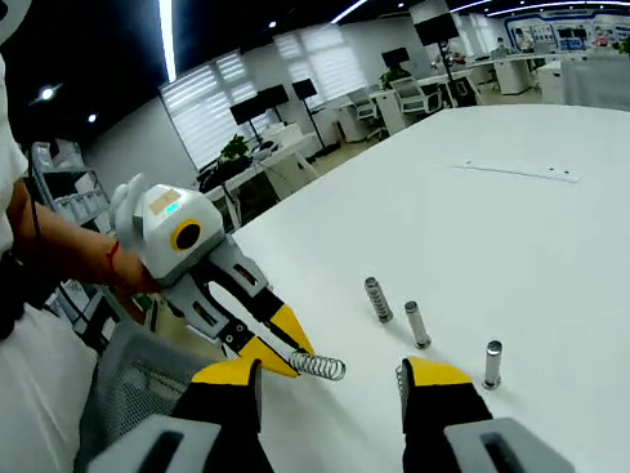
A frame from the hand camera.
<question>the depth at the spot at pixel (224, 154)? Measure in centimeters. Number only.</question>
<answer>307.8</answer>
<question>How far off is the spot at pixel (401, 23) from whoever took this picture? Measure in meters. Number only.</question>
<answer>4.773</answer>
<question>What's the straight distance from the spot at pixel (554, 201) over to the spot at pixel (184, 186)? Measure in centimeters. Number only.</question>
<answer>483.2</answer>
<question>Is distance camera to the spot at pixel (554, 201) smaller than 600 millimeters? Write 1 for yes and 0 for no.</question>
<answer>1</answer>
